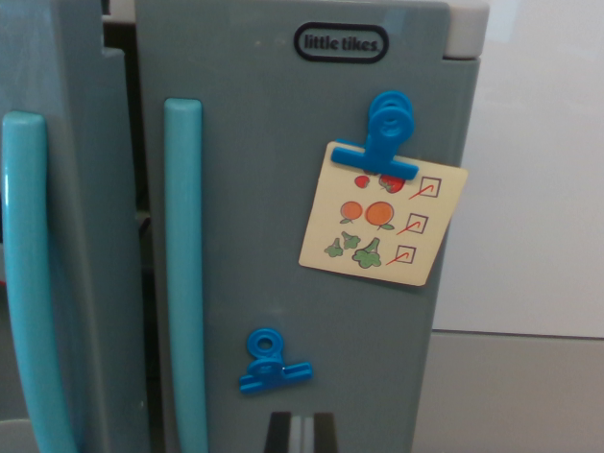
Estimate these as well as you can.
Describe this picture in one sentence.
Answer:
A grey Little Tikes toy fridge with teal handles has two blue clips on its front, one of them holding a card with pictures of fruit and vegetables and ticked boxes.
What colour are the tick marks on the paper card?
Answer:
Red
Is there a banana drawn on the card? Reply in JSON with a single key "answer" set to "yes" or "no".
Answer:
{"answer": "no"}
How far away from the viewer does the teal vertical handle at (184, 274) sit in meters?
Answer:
The z-distance from the camera to the teal vertical handle at (184, 274) is 0.330 m.
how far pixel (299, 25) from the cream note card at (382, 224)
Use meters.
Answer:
The distance from pixel (299, 25) to the cream note card at (382, 224) is 0.114 m.
